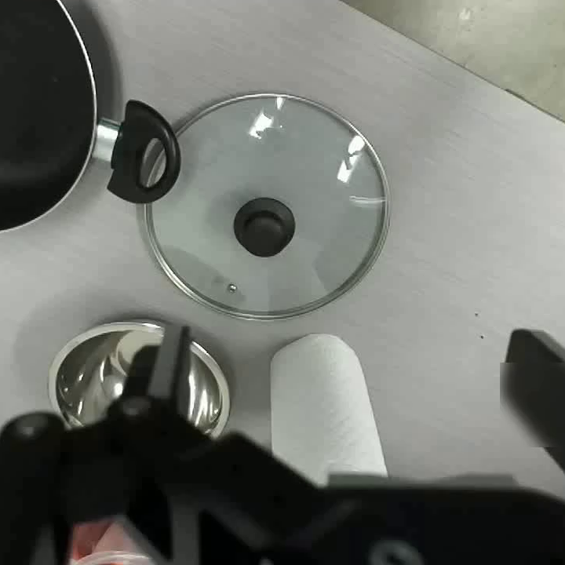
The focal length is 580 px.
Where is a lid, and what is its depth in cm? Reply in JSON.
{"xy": [314, 165], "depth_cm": 56.4}
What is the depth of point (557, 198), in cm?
56.4
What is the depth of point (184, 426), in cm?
11.0
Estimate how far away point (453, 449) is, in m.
0.730
